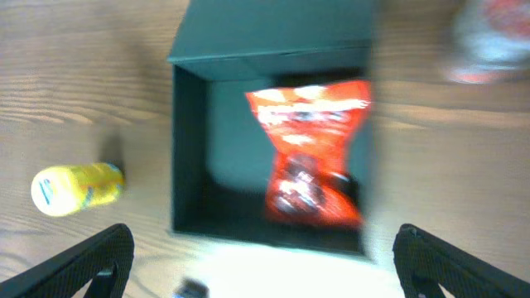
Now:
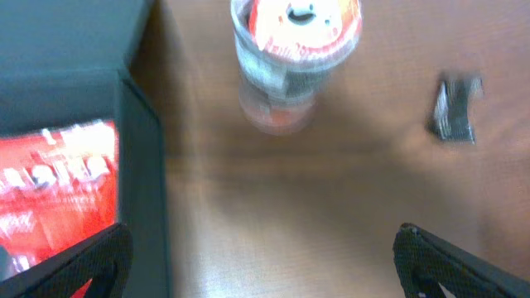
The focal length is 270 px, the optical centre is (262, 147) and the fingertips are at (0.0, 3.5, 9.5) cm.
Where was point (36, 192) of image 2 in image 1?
[308, 122]
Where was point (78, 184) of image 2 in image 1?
[333, 119]
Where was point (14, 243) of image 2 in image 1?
[306, 150]
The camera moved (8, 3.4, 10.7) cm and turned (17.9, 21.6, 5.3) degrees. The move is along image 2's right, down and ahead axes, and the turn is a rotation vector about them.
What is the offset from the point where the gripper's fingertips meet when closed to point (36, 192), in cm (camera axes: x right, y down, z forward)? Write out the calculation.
In image 1: (308, 122)
Lens distortion: small
With the camera's turn undone = (308, 122) rotated by (-17.9, -21.6, -5.3) degrees = (206, 209)
Shift in x = 206 − 36 = 170 px
Pixels from centre = 206 − 262 = -56 px
Depth = (focal length × move right − pixels from centre × move ahead) / shift = (270 × 8 − (-56) × 10.7) / 170 = (2160 − (-599.2)) / 170 = 2759.2 / 170 = 16.2 cm
Right of the camera ≈ -13.8 cm
Down from the camera ≈ 2.7 cm
From the fingertips = (right, down, depth) − fingertips = (-13.8, 2.7, 16.2) − (0.0, 3.5, 9.5) = (-13.8, -0.8, 6.7) cm
Between the fingers? no
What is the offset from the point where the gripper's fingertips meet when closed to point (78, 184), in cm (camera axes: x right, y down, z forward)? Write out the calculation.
In image 1: (333, 119)
Lens distortion: small
With the camera's turn undone = (333, 119) rotated by (-17.9, -21.6, -5.3) degrees = (230, 203)
Shift in x = 230 − 78 = 152 px
Pixels from centre = 230 − 262 = -32 px
Depth = (focal length × move right − pixels from centre × move ahead) / shift = (270 × 8 − (-32) × 10.7) / 152 = (2160 − (-342.4)) / 152 = 2502.4 / 152 = 16.5 cm
Right of the camera = (x − centre x) × depth / focal length = (78 − 262) × 16.5 / 270 = -11.2 cm
Down from the camera = (y − centre y) × depth / focal length = (184 − 147) × 16.5 / 270 = 2.3 cm
From the fingertips = (right, down, depth) − fingertips = (-11.2, 2.3, 16.5) − (0.0, 3.5, 9.5) = (-11.2, -1.2, 7.0) cm
Between the fingers? no
